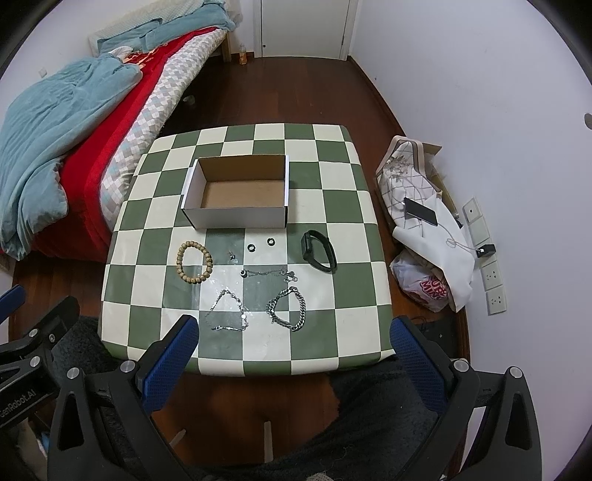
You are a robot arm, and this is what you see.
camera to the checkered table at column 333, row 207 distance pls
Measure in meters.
Approx. 0.444 m.
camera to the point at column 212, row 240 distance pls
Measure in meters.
Approx. 0.404 m.
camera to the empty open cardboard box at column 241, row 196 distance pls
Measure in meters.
Approx. 0.441 m.
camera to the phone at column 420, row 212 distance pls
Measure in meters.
Approx. 0.744 m.
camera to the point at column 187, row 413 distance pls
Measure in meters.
Approx. 0.612 m.
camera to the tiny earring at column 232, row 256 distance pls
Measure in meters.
Approx. 0.392 m.
